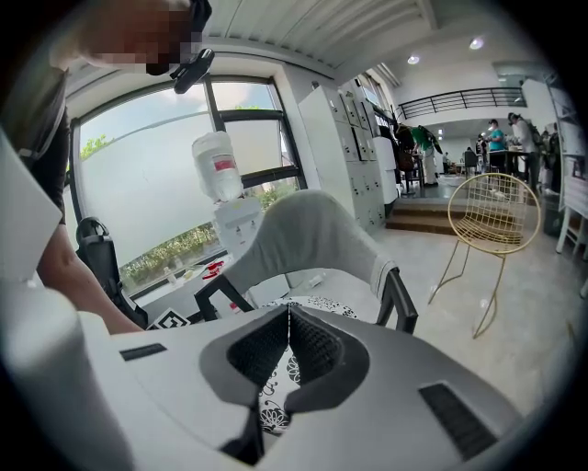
From the camera, how far is the point at x=277, y=149? Tell me briefly.
=> Maybe 1.635 m.
What distance separates the cushion from the camera? Tell me briefly. Answer "absent" if you can't see it.
=> Close to 0.442 m.
What's the depth of the point at x=321, y=248 in this frame? Tell me briefly.
=> The point at x=321, y=248 sits about 0.427 m away.
